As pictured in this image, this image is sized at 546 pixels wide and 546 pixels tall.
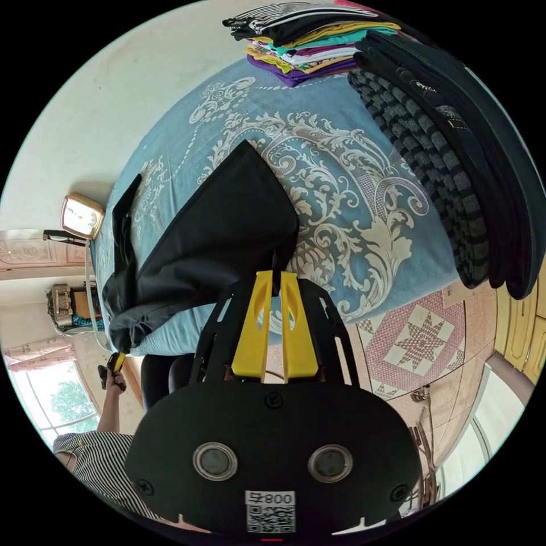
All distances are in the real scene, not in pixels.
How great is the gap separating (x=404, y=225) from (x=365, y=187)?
0.07 meters

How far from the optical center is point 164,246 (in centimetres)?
30.1

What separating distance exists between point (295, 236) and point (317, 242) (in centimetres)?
2.8

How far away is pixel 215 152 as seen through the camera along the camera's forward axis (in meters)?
0.24

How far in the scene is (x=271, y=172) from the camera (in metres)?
0.20

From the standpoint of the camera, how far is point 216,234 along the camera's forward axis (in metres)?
0.24

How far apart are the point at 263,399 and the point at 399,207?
0.722ft

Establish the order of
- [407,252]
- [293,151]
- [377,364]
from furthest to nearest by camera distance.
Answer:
[377,364] > [293,151] > [407,252]

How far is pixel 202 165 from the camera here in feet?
0.85

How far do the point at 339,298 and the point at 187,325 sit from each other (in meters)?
0.27

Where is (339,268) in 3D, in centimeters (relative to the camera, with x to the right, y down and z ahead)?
(7.5, -1.0, 17.9)

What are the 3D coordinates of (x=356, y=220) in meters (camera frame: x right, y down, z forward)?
(0.095, -0.066, 0.167)

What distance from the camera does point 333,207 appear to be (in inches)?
6.93

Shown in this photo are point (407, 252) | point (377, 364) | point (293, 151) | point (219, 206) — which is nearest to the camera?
point (407, 252)

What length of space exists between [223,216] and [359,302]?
0.23 metres

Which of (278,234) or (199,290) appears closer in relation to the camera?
(278,234)

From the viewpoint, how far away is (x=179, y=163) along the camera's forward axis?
0.954 feet

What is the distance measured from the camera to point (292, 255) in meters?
0.20

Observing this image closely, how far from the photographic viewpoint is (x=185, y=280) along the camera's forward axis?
0.27m

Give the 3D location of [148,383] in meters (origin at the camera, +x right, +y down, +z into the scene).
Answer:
(-0.422, 0.351, 0.354)

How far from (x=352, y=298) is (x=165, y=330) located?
380mm

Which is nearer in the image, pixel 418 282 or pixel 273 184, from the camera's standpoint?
pixel 418 282

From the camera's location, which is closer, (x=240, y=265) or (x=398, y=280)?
(x=398, y=280)
